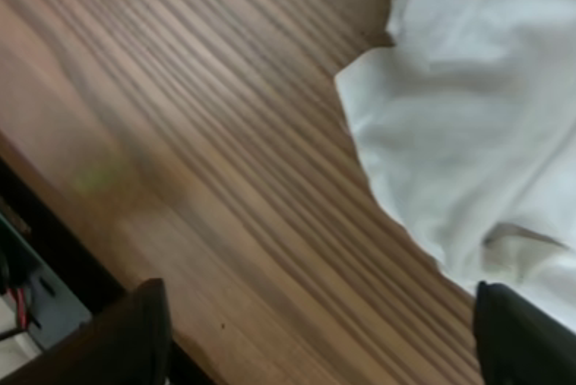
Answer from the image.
Along the gripper's forward direction, how far do the fingertips have left to the cloth seen at [575, 110]? Roughly is fine. Answer in a sentence.

Measured along the approach axis, the fingertips are short of the cloth seen at [575, 110] by 5 centimeters.

Horizontally speaking, is the cloth seen at [575, 110] right of the tool tip?

Yes

How much do I need to move up or down, in my own frame, to center the gripper on the cloth seen at [575, 110]? Roughly is fine. Answer in a sentence.

In the wrist view, the vertical jog that puts the tool tip in line with the cloth seen at [575, 110] is 2 centimeters up.

